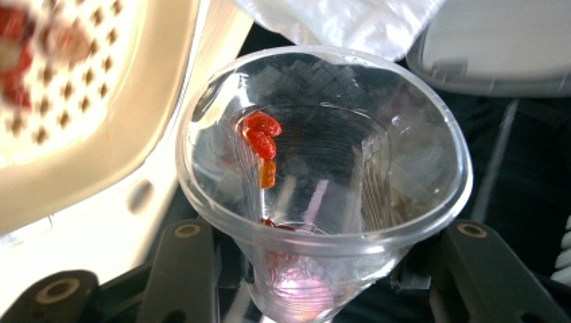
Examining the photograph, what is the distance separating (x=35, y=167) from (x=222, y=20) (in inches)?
15.54

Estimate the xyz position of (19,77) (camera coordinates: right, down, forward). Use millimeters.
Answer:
(-93, -29, 101)

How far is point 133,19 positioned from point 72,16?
0.030 m

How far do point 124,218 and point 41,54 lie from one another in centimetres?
35.9

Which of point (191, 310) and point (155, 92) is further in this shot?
point (155, 92)

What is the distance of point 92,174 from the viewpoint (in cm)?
12.9

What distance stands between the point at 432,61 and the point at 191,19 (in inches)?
9.87

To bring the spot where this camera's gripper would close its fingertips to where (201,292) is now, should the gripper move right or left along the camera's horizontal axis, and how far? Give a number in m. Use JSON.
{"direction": "left", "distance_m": 0.024}

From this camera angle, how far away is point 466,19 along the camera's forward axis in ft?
0.951

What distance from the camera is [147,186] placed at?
1.434 feet

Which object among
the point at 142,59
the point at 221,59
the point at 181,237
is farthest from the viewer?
the point at 221,59

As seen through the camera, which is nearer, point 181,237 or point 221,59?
point 181,237

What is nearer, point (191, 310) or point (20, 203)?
point (191, 310)

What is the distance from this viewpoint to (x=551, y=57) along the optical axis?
236 mm

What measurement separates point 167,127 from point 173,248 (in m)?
0.104

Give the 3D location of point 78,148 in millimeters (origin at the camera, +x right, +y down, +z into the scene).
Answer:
(-94, -6, 132)

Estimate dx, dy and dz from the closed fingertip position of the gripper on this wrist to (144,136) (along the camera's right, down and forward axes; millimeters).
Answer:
(-80, -19, 36)

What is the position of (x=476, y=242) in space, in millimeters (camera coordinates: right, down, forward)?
(44, 19, 66)

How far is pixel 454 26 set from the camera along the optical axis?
0.295 m

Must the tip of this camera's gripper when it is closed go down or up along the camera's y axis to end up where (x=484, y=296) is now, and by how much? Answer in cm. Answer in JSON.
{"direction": "down", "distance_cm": 1.8}

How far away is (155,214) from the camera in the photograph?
50.7 centimetres

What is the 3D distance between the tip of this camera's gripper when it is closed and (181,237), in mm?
56

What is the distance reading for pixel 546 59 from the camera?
237 millimetres

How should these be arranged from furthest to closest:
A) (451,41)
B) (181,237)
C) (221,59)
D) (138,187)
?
(221,59)
(138,187)
(451,41)
(181,237)

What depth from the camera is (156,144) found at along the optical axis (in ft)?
0.498

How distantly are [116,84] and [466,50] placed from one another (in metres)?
0.300

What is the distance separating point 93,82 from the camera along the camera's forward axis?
13.1cm
